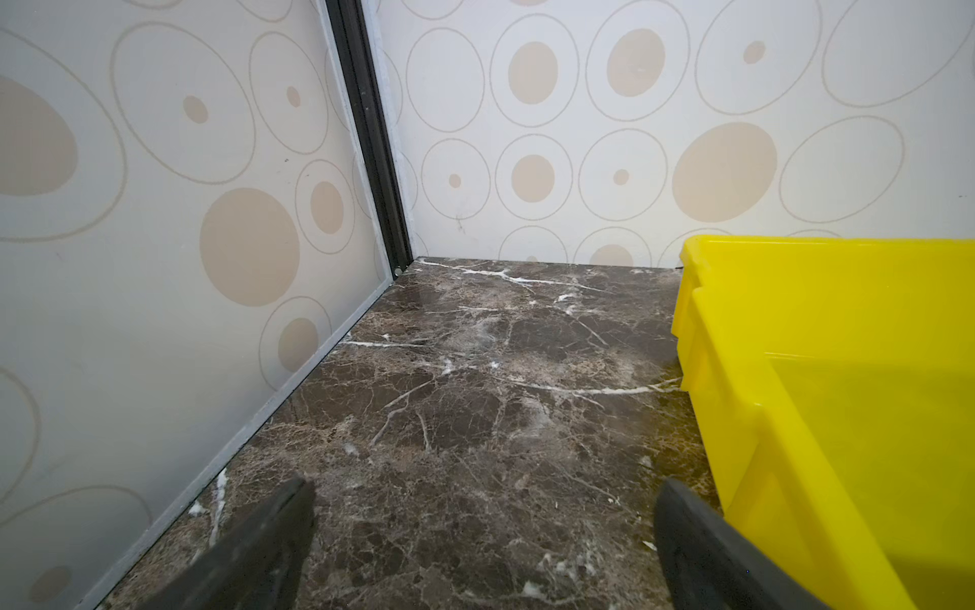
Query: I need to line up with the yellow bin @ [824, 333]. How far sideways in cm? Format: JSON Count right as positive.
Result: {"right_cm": 26.9}
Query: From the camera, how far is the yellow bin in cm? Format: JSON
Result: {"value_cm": 26.6}
